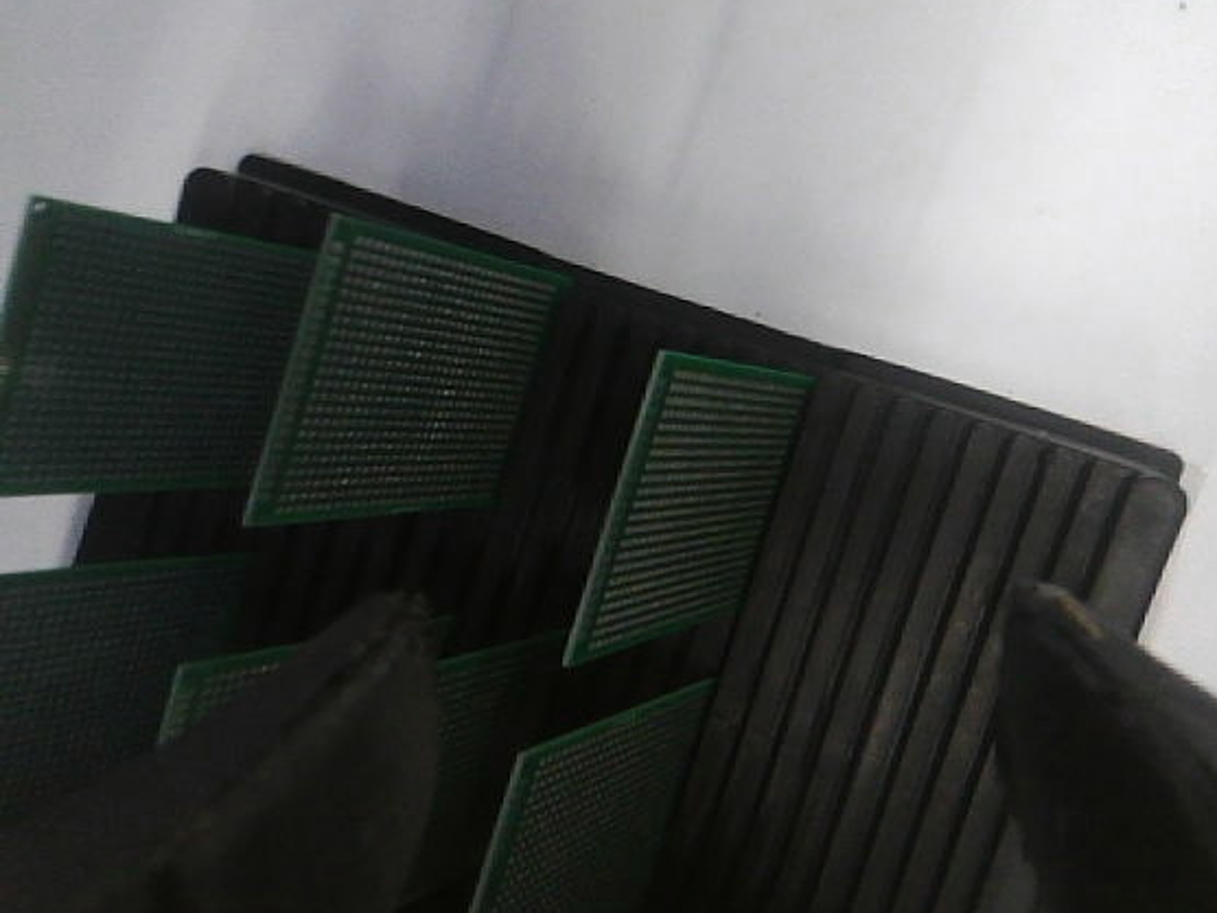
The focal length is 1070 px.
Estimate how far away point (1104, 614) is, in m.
0.249
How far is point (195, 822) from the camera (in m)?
0.072
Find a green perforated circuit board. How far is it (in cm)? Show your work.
Position in the image: (716, 421)
Opposite edges: (650, 637), (737, 364)
Span in pixels = sqrt((737 - 650)^2 + (637 - 364)^2) = 287 px
True span: about 5.9 cm
Distance from the camera = focal length * true span / span in pixels = 1070 * 5.9 / 287 = 22.0 cm
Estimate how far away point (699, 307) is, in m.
0.290
